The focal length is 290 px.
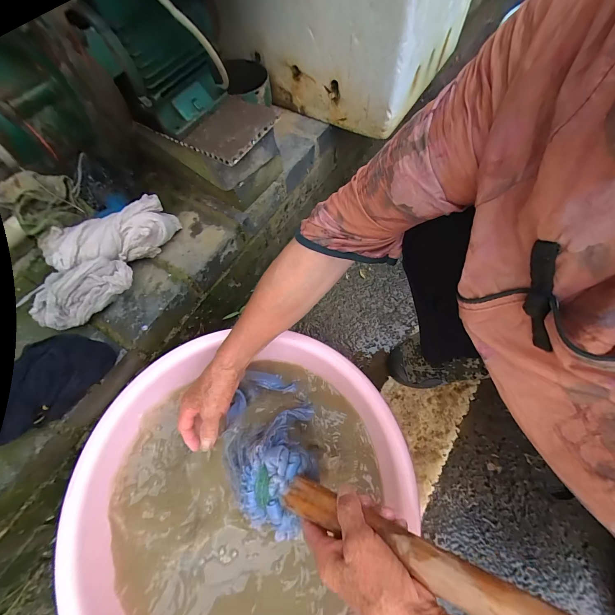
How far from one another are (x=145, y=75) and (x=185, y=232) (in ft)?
0.677

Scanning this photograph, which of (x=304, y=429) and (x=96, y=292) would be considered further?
(x=304, y=429)

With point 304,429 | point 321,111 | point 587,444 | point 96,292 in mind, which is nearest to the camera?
point 587,444

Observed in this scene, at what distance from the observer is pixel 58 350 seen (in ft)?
1.039

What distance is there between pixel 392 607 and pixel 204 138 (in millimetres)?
538

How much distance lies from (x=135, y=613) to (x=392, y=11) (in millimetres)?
854

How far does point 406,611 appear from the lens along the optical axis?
0.207 m

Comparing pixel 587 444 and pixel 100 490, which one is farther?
pixel 100 490

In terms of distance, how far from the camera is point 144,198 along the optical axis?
0.432 metres

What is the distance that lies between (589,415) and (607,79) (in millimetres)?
193

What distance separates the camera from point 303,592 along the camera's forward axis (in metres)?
0.361

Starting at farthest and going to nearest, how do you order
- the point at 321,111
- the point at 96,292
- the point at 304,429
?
the point at 321,111
the point at 304,429
the point at 96,292

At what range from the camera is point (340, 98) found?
52.5 cm

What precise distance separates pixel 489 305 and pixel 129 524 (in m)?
0.514

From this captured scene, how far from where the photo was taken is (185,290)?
1.459ft

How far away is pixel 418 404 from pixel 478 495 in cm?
16.4

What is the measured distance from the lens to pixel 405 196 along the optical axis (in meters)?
0.225

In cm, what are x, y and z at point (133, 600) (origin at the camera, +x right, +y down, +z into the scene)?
(-21.9, 36.8, 36.6)

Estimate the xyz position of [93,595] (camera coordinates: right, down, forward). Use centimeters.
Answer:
(-25.7, 34.6, 35.0)

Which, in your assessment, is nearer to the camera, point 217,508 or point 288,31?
point 217,508

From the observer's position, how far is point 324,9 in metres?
0.450

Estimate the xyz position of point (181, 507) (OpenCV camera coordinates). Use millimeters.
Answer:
(-180, 286, 416)

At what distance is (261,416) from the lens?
1.456 feet
